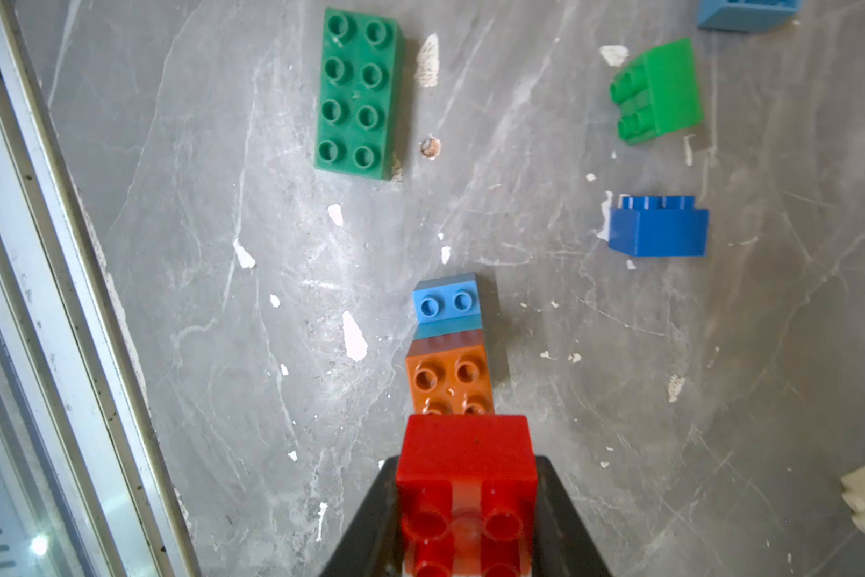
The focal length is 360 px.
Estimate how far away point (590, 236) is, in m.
0.19
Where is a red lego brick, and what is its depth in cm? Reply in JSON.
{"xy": [466, 483], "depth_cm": 7.8}
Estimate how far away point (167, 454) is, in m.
0.22
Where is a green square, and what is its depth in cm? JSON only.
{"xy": [656, 93], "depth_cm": 15.1}
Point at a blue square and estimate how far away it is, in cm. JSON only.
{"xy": [658, 225], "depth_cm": 16.1}
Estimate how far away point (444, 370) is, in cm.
14.4
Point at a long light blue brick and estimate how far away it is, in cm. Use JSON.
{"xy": [447, 303], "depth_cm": 17.6}
